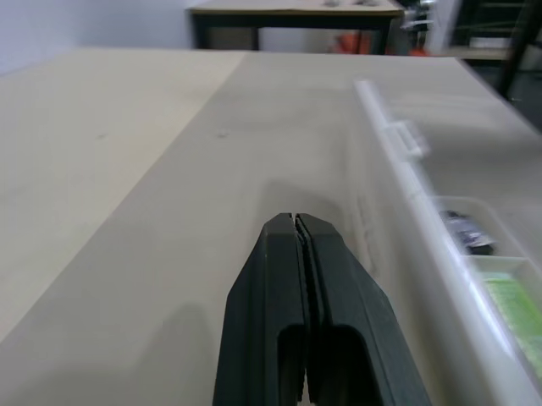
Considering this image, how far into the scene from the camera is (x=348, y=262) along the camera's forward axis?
0.232ft

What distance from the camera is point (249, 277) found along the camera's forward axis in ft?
0.226

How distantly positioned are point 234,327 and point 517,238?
254 millimetres

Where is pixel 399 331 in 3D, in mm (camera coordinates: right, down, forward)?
(24, 24, 61)

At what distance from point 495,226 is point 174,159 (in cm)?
29.0

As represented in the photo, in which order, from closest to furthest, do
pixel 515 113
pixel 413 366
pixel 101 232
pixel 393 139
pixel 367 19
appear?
pixel 413 366 → pixel 393 139 → pixel 101 232 → pixel 515 113 → pixel 367 19

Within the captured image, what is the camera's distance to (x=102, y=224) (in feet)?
0.867

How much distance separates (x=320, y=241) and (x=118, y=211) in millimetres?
244

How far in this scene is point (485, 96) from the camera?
1.577 feet

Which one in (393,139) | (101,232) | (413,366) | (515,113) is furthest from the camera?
(515,113)

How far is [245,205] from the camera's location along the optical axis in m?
0.273

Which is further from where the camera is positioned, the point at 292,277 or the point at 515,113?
the point at 515,113

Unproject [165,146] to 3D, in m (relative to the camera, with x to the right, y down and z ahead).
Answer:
(-0.116, -0.063, 0.367)

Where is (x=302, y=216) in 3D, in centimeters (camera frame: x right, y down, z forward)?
(0.9, 0.3, 9.0)

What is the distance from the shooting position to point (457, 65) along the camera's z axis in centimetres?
63.0

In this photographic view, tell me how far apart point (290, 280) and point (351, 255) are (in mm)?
16

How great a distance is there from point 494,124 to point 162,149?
1.289 feet

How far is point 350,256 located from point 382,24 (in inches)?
48.89

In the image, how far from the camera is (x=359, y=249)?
0.739 feet

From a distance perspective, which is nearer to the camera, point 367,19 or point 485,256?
point 485,256

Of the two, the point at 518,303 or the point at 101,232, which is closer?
the point at 518,303

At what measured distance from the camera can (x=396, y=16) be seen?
1.082 meters

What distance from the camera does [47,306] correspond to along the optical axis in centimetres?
20.2
